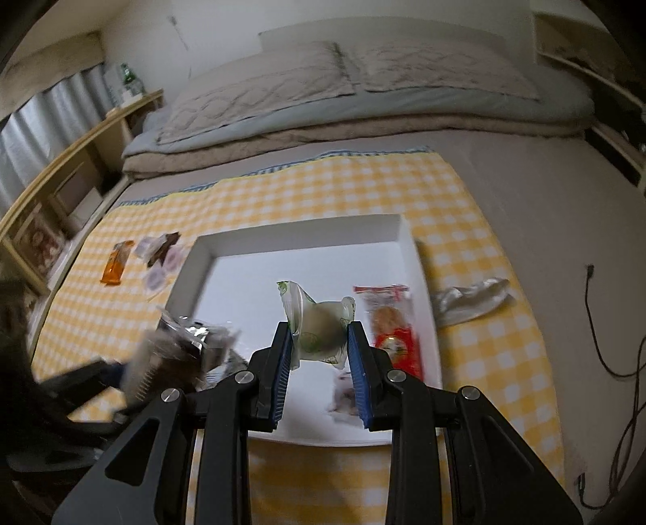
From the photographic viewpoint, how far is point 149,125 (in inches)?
31.54

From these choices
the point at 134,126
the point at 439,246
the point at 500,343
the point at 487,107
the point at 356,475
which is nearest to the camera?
the point at 356,475

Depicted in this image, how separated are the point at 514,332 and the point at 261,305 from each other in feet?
1.089

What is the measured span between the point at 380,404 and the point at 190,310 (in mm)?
349

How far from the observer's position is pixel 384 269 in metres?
0.332

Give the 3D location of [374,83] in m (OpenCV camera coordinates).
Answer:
(0.180, -0.573, 0.611)

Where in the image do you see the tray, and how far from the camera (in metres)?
(298, 230), 0.363 metres

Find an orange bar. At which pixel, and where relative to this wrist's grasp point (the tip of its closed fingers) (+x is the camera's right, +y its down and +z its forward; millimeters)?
(117, 263), offset (-465, -45, 315)

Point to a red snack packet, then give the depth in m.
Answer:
(389,318), 0.256 m

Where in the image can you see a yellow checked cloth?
[323,186]

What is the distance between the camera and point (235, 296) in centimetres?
34.8

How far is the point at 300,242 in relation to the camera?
375mm

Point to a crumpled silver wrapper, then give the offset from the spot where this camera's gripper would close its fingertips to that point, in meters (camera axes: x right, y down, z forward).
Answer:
(472, 299), offset (0.183, 0.002, 0.124)

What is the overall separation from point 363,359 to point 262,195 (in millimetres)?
472

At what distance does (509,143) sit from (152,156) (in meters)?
1.233

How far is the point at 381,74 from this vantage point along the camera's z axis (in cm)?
60.4

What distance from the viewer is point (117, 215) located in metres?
0.590

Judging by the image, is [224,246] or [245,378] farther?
[224,246]

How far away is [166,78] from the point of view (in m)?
0.849

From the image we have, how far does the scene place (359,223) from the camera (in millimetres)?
344

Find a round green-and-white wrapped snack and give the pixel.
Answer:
(318, 327)

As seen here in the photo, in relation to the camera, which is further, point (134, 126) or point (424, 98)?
point (134, 126)

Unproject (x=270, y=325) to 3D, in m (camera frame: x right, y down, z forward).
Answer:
(-0.060, 0.075, 0.310)
